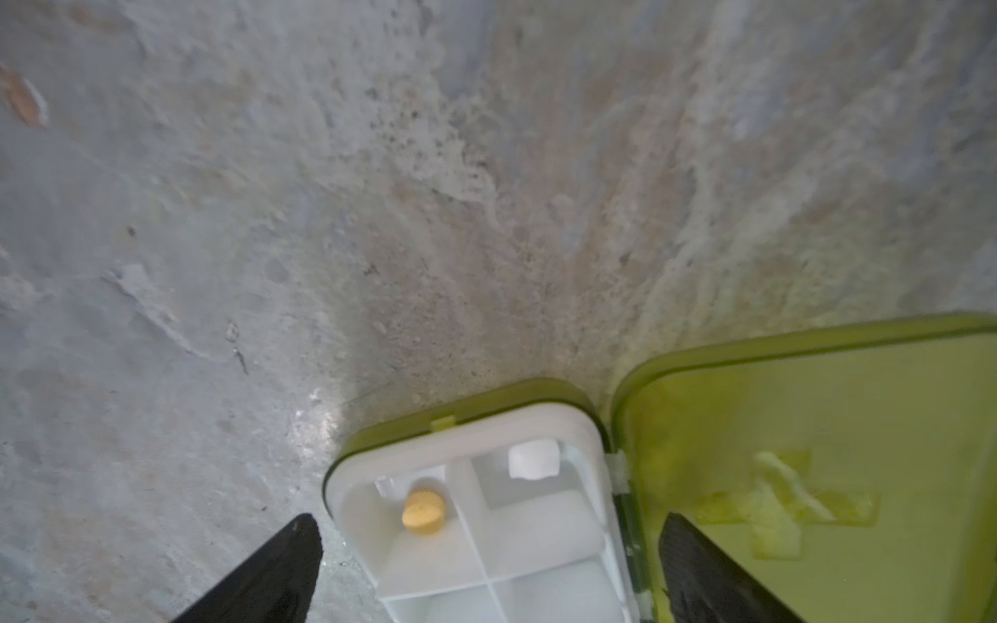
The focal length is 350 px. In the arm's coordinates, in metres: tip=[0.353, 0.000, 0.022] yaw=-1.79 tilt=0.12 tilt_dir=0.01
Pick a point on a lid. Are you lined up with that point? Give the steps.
Lid: at (818, 442)
Where the gripper would land: (485, 530)
Offset right in the image ≈ 0.088 m
Offset up in the image ≈ 0.024 m
Image right, in the arm's axes = (cos(yaw), sin(yaw)) = (cos(-1.79), sin(-1.79)) = (-0.217, -0.976)
Image up, in the arm's axes = (-sin(yaw), cos(yaw)) = (0.976, -0.217)
Move = offset right × image right + offset up × image up = 0.088 × (-0.217, -0.976) + 0.024 × (0.976, -0.217) = (0.004, -0.091) m
New position = tip + move = (0.353, 0.000) + (0.004, -0.091) = (0.357, -0.091) m
Distance to move = √(0.004² + (-0.091)²) = 0.091 m
Lined up (within 0.02 m)? 0.091 ≥ 0.02, so no
